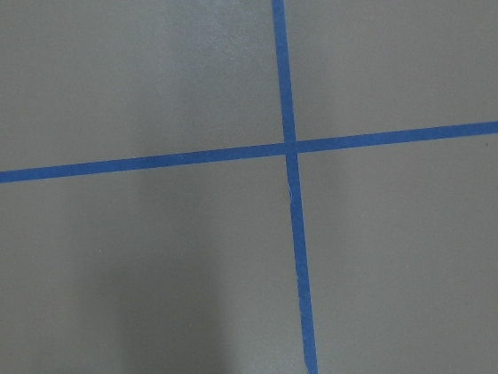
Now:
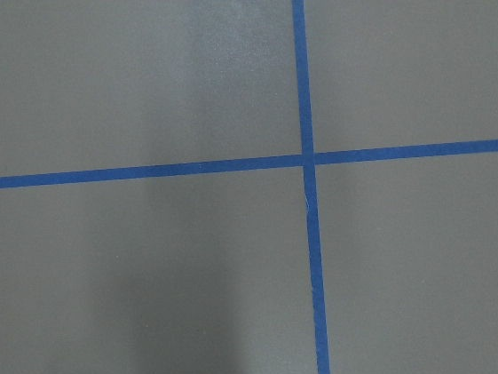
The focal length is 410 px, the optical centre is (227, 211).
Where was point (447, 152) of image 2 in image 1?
[429, 137]
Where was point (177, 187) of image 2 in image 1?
[160, 178]
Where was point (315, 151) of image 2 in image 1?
[297, 139]
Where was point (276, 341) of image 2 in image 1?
[263, 331]
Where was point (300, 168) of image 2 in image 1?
[283, 156]
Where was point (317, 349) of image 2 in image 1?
[303, 337]
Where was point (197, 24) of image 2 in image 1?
[175, 12]
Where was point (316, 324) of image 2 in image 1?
[302, 312]
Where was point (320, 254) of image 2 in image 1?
[304, 242]
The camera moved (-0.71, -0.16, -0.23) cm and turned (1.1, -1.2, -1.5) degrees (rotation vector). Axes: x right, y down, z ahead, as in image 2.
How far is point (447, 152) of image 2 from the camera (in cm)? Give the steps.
In image 1: (429, 137)
Lens distortion: small
Corrected for the turn = (429, 137) rotated by (-1.1, 1.2, 1.5) degrees = (441, 150)
Disparity in x = 441 − 447 = -6 px, too small to triangulate
Depth by eye ≈ 34.7 cm
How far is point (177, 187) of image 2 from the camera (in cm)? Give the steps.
In image 1: (160, 178)
Lens distortion: small
Corrected for the turn = (160, 178) rotated by (-1.1, 1.2, 1.5) degrees = (170, 184)
Disparity in x = 170 − 177 = -7 px, too small to triangulate
Depth by eye ≈ 36.2 cm
